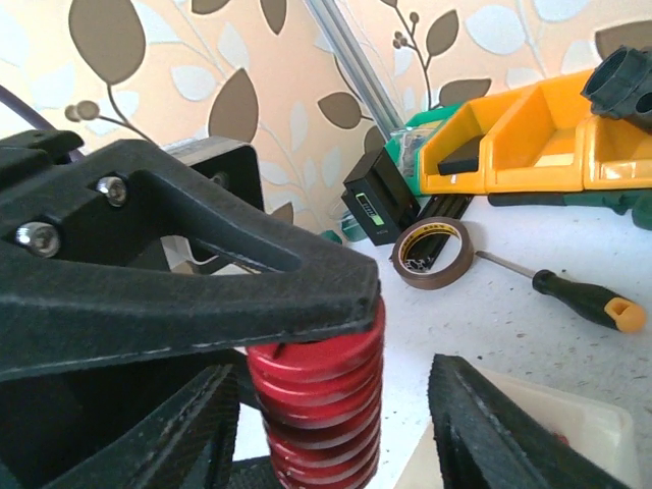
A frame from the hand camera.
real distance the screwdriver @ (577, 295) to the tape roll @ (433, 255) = 8 in
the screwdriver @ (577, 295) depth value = 13 in
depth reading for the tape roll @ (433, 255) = 20 in
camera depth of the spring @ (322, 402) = 3 in
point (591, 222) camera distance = 16 in
